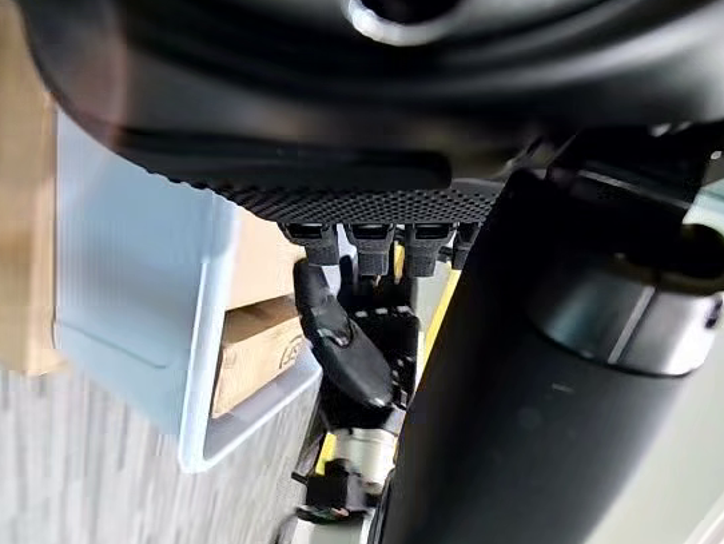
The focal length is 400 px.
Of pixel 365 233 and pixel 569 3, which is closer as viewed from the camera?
pixel 569 3

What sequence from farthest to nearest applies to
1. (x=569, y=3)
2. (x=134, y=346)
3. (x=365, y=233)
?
1. (x=134, y=346)
2. (x=365, y=233)
3. (x=569, y=3)

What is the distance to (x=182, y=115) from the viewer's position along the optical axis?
0.06m

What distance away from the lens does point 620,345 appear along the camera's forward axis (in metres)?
0.06

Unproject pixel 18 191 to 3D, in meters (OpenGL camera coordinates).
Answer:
(-0.506, 0.116, -0.654)

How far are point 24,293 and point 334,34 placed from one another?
804 millimetres

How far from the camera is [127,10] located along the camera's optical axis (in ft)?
0.16

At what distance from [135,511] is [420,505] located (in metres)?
1.58

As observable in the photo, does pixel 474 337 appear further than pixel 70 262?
No

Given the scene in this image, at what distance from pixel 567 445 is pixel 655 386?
1.7 centimetres

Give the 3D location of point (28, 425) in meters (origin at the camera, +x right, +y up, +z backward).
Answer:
(-0.724, -0.337, -0.924)

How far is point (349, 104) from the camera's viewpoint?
5.3cm

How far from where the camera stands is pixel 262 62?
52 mm

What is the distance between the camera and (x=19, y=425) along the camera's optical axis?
90.7 centimetres

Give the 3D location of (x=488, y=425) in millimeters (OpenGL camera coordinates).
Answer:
(22, -27, -67)

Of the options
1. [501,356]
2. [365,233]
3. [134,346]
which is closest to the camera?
[501,356]

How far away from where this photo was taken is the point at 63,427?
39.14 inches

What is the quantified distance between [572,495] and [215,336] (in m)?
0.54

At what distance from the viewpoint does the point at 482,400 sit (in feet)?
0.22

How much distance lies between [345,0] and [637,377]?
0.206 ft

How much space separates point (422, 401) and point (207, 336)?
20.23 inches

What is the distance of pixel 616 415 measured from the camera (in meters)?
0.06

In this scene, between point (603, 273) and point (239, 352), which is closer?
point (603, 273)
